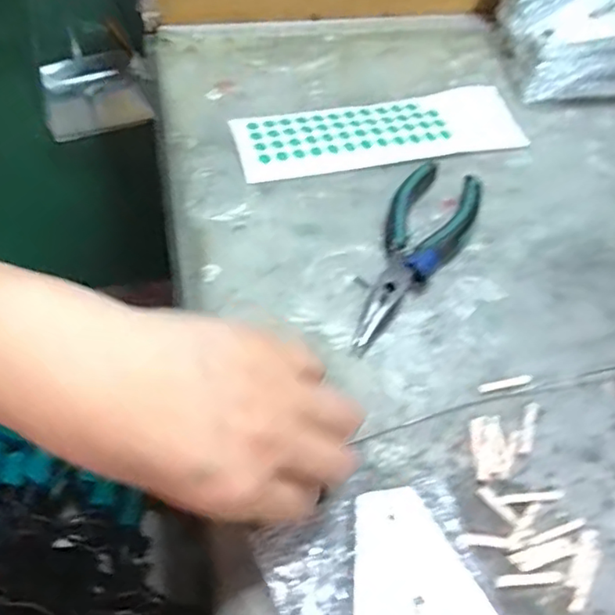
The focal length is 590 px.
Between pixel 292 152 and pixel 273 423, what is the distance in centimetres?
26.3

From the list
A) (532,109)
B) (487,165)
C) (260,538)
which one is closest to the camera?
(260,538)

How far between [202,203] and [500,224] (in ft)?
0.673

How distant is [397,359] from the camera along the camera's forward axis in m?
0.340

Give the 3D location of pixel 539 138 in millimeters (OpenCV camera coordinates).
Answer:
(184, -134, 470)

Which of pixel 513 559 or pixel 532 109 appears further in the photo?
pixel 532 109

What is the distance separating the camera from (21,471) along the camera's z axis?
2.668ft

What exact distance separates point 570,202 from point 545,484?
220 mm

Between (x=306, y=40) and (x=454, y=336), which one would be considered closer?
(x=454, y=336)

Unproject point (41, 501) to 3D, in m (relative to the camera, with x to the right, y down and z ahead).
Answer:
(-0.380, 0.277, 0.842)

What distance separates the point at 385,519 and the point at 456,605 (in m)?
0.045

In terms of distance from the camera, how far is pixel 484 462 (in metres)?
0.303

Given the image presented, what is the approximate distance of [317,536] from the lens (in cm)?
26.5

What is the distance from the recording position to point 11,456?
84.6 centimetres

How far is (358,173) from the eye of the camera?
0.428m

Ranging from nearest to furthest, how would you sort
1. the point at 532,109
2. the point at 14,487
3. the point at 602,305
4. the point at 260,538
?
the point at 260,538
the point at 602,305
the point at 532,109
the point at 14,487

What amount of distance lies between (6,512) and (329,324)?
69.3 centimetres

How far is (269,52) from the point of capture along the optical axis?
0.507 m

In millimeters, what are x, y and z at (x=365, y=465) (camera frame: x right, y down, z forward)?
(30, 81, 303)

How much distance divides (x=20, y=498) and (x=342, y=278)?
68.3cm

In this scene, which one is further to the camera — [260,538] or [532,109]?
[532,109]

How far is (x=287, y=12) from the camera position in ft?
1.789

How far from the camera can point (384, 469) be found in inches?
11.90
